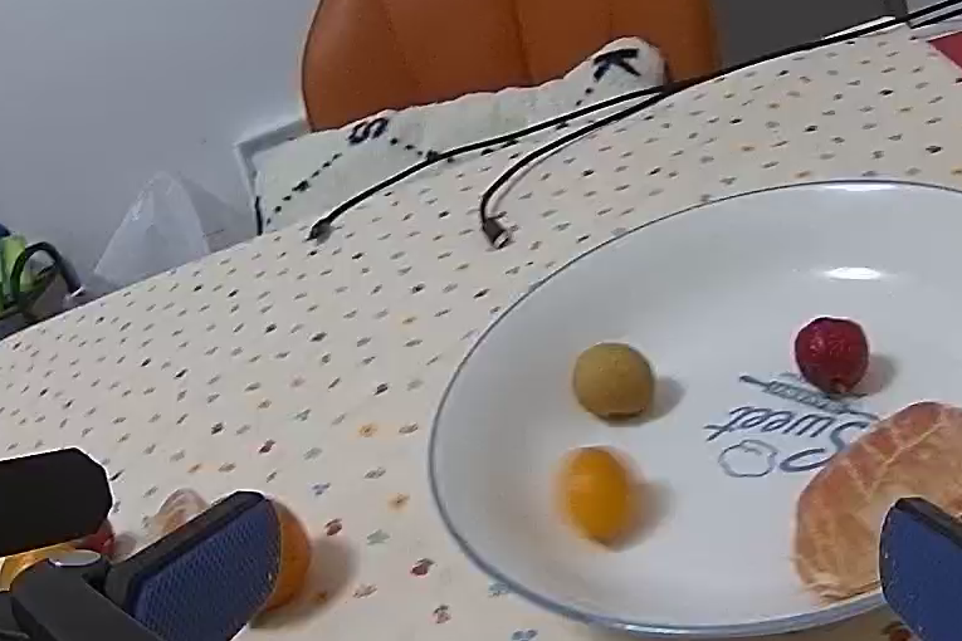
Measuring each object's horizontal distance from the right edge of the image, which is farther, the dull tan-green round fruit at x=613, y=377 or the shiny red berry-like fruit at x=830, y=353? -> the dull tan-green round fruit
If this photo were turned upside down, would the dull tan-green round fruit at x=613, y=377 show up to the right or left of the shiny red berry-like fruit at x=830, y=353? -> right
